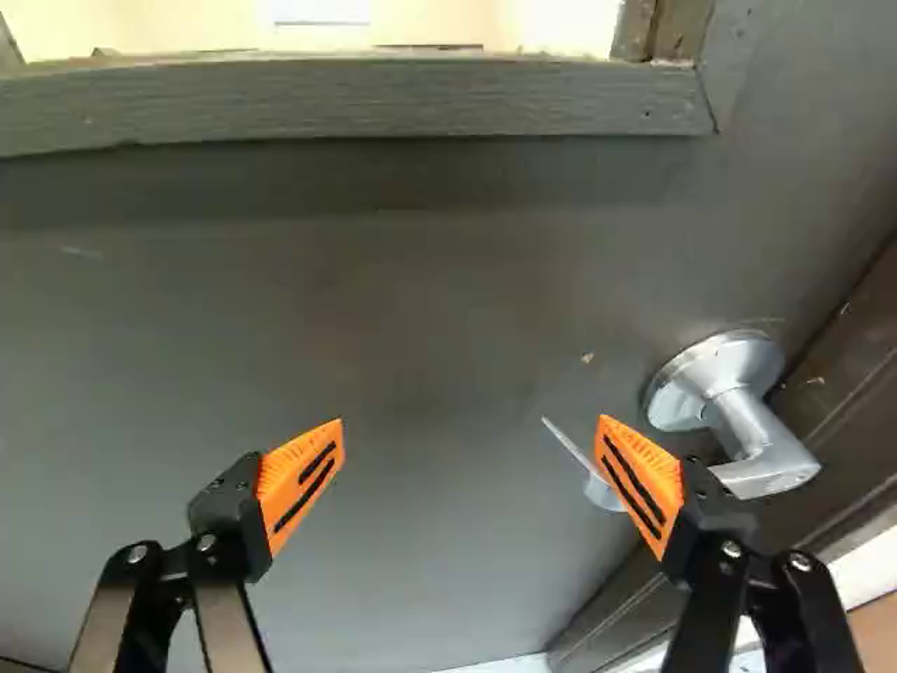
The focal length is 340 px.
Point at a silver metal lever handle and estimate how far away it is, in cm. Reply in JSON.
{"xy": [768, 464], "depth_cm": 16.6}
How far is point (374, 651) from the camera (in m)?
0.565
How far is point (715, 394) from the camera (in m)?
0.203
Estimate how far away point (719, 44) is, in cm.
10.2
